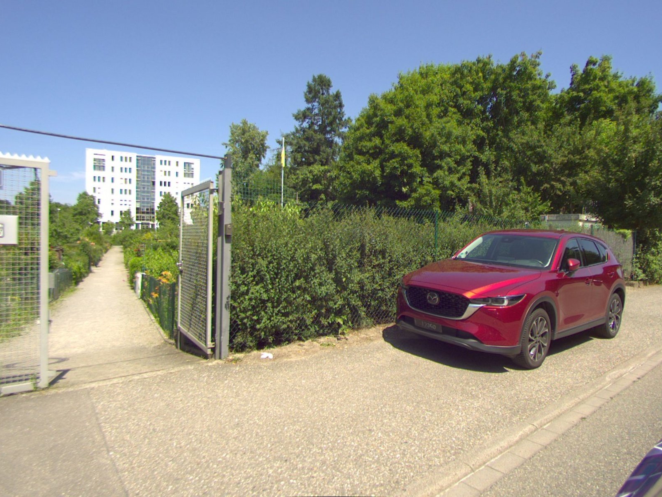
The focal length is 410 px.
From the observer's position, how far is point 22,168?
3706 millimetres

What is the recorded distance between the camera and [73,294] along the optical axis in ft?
62.4

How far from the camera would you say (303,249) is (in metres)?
5.45

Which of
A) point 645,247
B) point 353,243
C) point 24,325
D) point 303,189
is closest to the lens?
point 353,243

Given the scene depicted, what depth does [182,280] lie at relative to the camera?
617 centimetres

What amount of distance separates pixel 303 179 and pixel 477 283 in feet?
133

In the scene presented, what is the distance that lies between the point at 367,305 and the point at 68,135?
4.69 meters

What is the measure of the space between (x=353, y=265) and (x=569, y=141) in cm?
2467

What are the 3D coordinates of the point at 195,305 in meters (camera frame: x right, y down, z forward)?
(-1.81, 0.73, 5.51)

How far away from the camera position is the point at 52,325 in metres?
10.1

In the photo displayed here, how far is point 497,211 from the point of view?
21.8 meters

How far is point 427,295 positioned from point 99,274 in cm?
3481

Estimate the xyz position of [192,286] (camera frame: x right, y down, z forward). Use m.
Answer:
(-1.92, 0.50, 5.72)

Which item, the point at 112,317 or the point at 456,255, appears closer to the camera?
the point at 456,255

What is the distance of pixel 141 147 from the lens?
426 centimetres

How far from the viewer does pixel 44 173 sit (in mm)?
3762

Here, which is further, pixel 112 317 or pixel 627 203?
pixel 627 203

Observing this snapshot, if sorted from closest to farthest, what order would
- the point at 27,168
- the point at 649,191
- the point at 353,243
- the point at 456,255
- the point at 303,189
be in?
the point at 27,168
the point at 353,243
the point at 456,255
the point at 649,191
the point at 303,189

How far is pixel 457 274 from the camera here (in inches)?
201

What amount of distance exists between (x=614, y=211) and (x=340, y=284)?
42.9ft

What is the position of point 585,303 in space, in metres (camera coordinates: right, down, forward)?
(3.59, 0.75, 5.76)

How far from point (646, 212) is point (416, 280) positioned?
1215cm

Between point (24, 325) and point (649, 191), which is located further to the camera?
point (649, 191)
